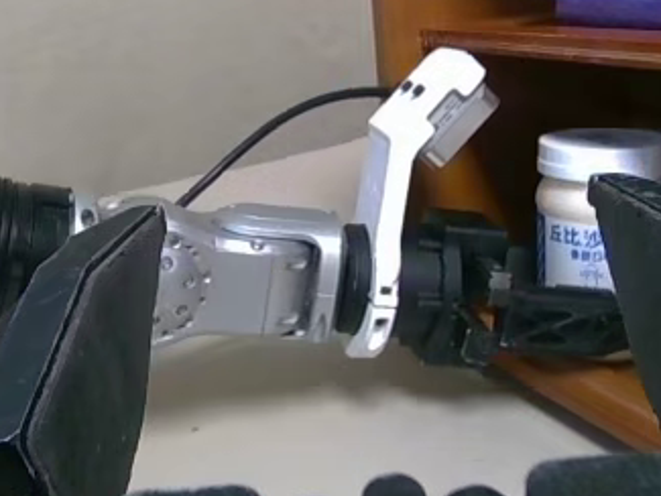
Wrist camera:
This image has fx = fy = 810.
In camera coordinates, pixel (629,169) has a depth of 318 mm.
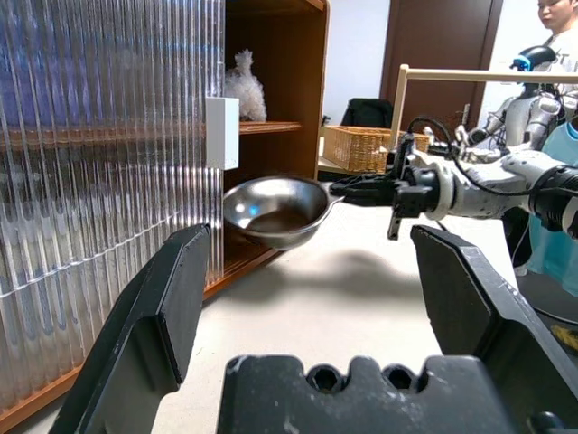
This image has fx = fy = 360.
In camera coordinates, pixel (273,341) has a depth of 285 mm.
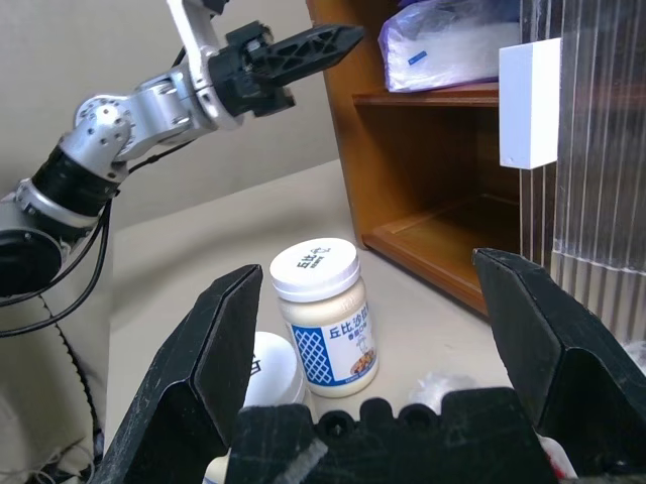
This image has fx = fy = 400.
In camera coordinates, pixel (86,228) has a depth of 335 mm.
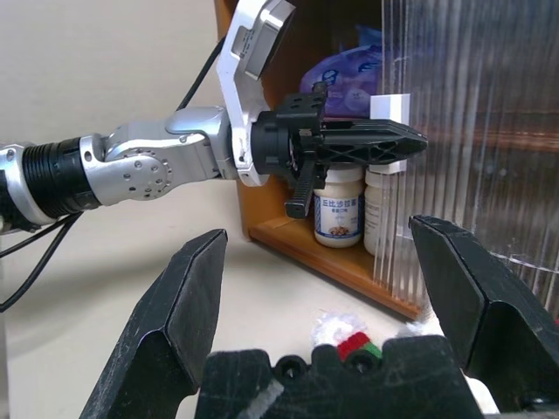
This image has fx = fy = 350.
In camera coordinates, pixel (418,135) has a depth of 231 mm.
